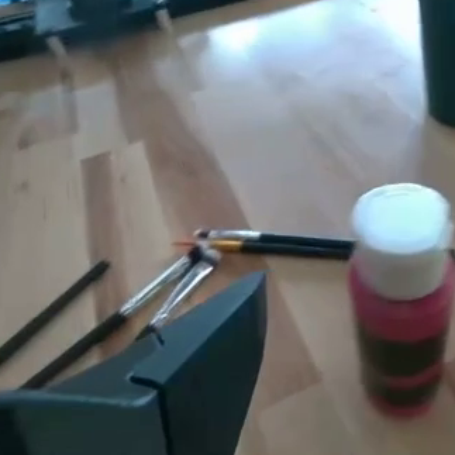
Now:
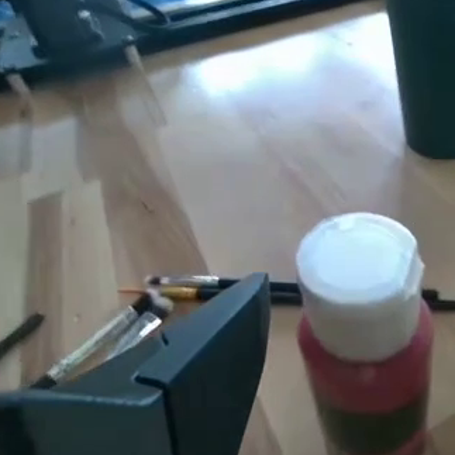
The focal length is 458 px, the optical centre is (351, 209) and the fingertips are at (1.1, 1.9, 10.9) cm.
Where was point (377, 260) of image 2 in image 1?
[416, 220]
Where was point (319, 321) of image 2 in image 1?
[365, 265]
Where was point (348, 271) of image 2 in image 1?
[393, 227]
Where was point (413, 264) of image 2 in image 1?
[445, 225]
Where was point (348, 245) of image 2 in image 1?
[394, 207]
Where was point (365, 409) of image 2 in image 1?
[397, 338]
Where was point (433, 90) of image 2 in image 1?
out of view
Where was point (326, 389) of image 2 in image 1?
[366, 319]
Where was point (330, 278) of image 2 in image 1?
[381, 233]
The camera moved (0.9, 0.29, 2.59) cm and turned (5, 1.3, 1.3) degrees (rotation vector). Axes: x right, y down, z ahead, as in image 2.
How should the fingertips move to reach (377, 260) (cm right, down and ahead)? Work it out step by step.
Same point in image 1: (416, 220)
Lens distortion: small
Without the rotation = (416, 220) rotated by (-5, -1.3, -1.3) degrees = (406, 259)
Shift in x = 406 − 377 = 29 px
Pixels from centre = 406 − 351 = 55 px
Depth = (focal length × move right − pixels from centre × move ahead) / shift = (458 × 0.9 − 55 × 2.59) / 29 = (412.2 − 142.45) / 29 = 269.75 / 29 = 9.3 cm
Right of the camera = (x − centre x) × depth / focal length = (377 − 351) × 9.3 / 458 = 0.5 cm
Down from the camera = (y − centre y) × depth / focal length = (260 − 209) × 9.3 / 458 = 1.0 cm
Offset = (right, down, depth) − fingertips = (0.5, 1.0, 9.3) − (1.1, 1.9, 10.9) = (-0.6, -0.9, -1.6) cm
Between the fingers? maybe
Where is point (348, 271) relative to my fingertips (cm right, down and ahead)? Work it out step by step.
Same point in image 1: (393, 227)
Lens distortion: small
Without the rotation = (393, 227) rotated by (-5, -1.3, -1.3) degrees = (384, 266)
Shift in x = 384 − 348 = 36 px
Pixels from centre = 384 − 351 = 33 px
Depth = (focal length × move right − pixels from centre × move ahead) / shift = (458 × 0.9 − 33 × 2.59) / 36 = (412.2 − 85.47) / 36 = 326.73 / 36 = 9.1 cm
Right of the camera = (x − centre x) × depth / focal length = (348 − 351) × 9.1 / 458 = -0.1 cm
Down from the camera = (y − centre y) × depth / focal length = (271 − 209) × 9.1 / 458 = 1.2 cm
Offset = (right, down, depth) − fingertips = (-0.1, 1.2, 9.1) − (1.1, 1.9, 10.9) = (-1.2, -0.7, -1.8) cm
Between the fingers? maybe
